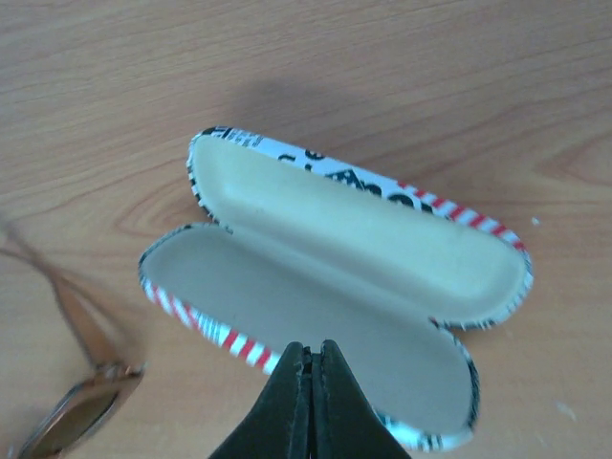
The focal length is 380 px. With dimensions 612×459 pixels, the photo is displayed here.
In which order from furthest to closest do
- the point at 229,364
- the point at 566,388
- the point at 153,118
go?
the point at 153,118, the point at 229,364, the point at 566,388

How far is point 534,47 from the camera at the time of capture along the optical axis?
18.0 centimetres

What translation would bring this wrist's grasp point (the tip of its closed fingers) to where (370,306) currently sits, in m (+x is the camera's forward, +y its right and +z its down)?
(0.081, 0.029, 0.004)

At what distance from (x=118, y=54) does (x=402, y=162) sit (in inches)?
7.74

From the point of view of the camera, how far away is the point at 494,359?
0.174 metres

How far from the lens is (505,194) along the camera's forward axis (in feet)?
0.586

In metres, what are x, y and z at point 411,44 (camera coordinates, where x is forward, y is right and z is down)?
(0.195, 0.056, -0.096)

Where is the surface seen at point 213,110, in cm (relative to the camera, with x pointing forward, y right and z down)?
(22.2, -5.5, -7.0)

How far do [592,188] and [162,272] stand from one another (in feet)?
0.658

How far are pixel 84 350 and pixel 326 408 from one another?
0.226 metres

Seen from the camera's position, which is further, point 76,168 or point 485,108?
point 76,168

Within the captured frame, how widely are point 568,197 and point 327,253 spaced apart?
0.116 metres

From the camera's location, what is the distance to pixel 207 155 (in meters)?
0.182

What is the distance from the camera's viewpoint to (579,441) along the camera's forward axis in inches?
6.43

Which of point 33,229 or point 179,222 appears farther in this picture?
point 33,229

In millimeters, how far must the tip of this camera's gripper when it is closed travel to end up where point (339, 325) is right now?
69

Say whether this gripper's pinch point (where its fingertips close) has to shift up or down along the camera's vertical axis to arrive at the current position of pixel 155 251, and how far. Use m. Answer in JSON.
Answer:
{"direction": "up", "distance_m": 0.021}

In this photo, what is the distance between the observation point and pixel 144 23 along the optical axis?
0.785 ft

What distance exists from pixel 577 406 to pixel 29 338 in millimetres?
313

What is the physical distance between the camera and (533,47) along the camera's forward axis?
0.180m

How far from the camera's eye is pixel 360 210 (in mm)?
179

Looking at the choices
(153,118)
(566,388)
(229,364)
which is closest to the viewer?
(566,388)

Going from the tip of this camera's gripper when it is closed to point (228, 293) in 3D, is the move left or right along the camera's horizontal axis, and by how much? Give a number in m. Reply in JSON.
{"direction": "left", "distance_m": 0.036}

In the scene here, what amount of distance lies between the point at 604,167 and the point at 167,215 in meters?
0.227

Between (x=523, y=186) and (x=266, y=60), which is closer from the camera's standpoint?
(x=523, y=186)

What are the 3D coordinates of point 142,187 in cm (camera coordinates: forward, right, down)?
(23.0, -10.0, -2.5)

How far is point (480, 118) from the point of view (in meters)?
0.184
